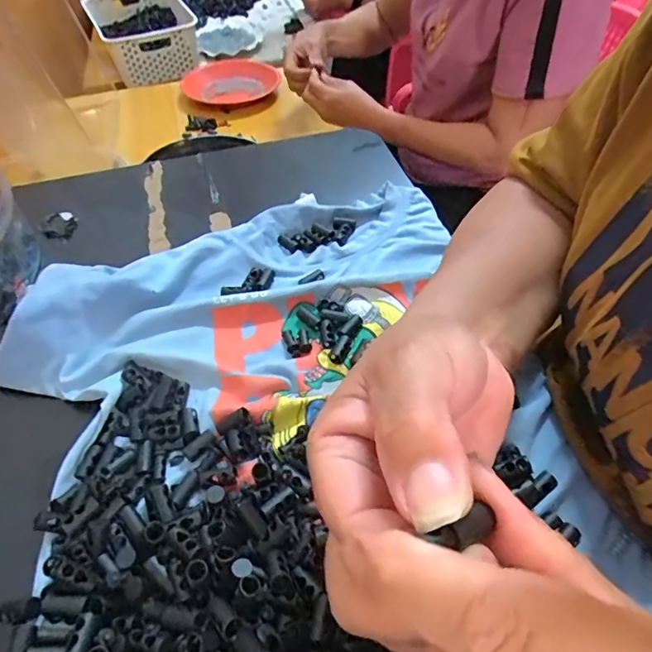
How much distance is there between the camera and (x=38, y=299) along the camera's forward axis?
28.8cm

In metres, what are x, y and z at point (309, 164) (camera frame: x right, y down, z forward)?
(-0.016, -0.153, 0.454)

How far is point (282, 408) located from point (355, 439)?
0.373 feet

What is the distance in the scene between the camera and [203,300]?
0.319m

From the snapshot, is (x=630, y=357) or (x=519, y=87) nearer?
(x=630, y=357)

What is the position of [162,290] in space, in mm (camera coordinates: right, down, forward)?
(-111, -24, 326)

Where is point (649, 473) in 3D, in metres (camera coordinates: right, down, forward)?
(0.134, 0.061, 0.199)

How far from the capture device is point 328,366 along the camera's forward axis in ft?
0.972

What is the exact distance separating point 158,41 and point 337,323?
1.061 metres

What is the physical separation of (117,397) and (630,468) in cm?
25.9

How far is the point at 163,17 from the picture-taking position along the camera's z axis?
1.237 meters

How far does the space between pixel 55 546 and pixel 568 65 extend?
76.3 cm

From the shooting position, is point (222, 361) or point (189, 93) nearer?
point (222, 361)

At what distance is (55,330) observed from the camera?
29.0cm

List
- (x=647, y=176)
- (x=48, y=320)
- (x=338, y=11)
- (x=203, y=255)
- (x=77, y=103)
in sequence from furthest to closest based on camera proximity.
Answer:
(x=338, y=11), (x=77, y=103), (x=203, y=255), (x=48, y=320), (x=647, y=176)

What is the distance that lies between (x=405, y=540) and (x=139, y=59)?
1.222 m

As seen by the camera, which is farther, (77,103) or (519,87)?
(77,103)

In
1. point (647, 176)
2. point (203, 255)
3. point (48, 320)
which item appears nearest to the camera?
point (647, 176)

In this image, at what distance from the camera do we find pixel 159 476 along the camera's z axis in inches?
9.91

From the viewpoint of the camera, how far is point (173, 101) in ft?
3.270

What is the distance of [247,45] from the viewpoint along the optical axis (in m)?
1.172

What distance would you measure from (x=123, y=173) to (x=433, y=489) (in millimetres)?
445

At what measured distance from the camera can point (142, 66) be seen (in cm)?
107.5
